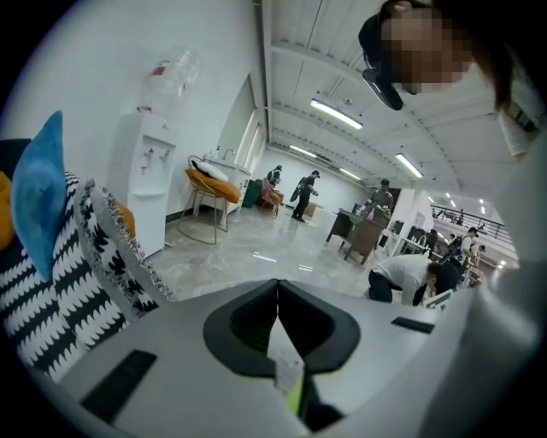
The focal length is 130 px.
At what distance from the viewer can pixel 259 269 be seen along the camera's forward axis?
1032mm

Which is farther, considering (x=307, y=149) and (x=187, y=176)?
(x=307, y=149)

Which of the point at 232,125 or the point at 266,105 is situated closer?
the point at 232,125

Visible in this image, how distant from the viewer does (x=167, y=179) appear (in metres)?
0.637

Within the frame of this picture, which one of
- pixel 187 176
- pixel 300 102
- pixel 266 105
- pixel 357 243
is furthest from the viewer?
pixel 266 105

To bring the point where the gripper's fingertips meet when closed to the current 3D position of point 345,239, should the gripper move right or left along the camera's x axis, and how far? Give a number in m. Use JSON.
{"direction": "right", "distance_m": 1.370}

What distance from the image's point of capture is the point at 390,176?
399.8 cm

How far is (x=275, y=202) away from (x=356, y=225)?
1.989m

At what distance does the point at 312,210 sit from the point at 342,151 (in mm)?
2631

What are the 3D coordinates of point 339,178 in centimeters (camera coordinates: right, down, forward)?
(254.4, -165.1, 485.4)

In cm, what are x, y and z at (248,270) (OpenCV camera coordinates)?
(-22.9, 41.0, 96.0)

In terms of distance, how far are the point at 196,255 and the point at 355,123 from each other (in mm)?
3381

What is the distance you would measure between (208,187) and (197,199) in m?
0.743

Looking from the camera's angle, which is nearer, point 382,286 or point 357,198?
point 382,286

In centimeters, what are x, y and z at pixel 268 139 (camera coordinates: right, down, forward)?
(-34.6, -314.8, 467.2)

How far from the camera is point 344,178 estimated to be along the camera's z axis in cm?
484.8

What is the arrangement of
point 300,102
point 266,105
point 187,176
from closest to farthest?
point 187,176 → point 300,102 → point 266,105

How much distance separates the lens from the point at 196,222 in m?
1.385

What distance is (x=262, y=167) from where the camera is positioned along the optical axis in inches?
194.51

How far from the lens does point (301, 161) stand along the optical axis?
4.808 m

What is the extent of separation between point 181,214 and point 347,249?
3.052 m

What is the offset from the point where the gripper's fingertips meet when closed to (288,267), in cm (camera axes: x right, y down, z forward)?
(9.9, 42.3, 110.3)

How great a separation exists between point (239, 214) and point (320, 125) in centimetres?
318.2

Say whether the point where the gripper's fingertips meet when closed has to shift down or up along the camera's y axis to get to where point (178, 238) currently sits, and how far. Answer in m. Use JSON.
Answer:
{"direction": "down", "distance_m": 0.121}

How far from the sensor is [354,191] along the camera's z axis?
15.872 feet

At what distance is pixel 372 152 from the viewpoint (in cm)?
322.3

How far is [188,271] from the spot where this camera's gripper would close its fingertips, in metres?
0.883
